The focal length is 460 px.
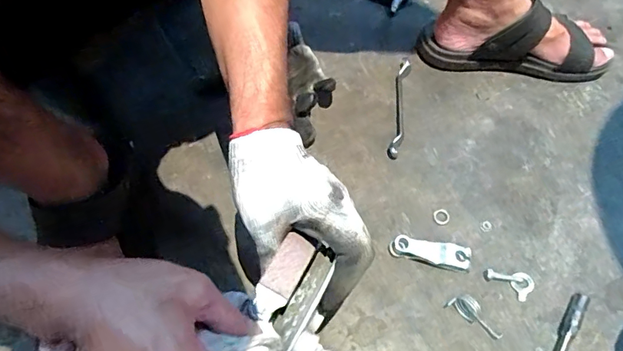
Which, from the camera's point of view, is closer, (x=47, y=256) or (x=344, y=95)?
(x=47, y=256)

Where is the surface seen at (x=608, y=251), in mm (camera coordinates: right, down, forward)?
(341, 87, 522)

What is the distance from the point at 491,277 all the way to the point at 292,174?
29.0 cm

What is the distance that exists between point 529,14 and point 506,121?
13.8cm

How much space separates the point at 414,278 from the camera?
0.50 meters

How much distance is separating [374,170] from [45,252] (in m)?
0.38

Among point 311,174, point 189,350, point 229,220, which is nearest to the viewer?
point 189,350

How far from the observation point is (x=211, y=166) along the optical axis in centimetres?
56.1

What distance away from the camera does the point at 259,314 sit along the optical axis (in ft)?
1.06

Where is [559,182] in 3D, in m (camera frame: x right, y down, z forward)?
(0.305, 0.009, 0.561)

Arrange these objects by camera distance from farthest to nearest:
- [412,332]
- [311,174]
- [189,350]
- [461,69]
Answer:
[461,69], [412,332], [311,174], [189,350]

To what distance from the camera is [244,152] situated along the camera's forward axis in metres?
0.34

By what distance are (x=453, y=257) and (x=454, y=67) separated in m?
0.29

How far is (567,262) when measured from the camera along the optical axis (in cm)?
51.4

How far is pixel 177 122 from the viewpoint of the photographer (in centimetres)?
61.0

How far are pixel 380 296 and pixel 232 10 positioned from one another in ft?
1.05

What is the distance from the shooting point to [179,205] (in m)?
0.54

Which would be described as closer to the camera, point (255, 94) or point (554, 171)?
point (255, 94)

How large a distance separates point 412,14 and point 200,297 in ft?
1.87

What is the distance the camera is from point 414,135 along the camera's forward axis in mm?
589

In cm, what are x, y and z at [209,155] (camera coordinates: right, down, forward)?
(-12.7, -2.5, 56.8)

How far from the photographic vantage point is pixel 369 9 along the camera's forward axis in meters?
0.71
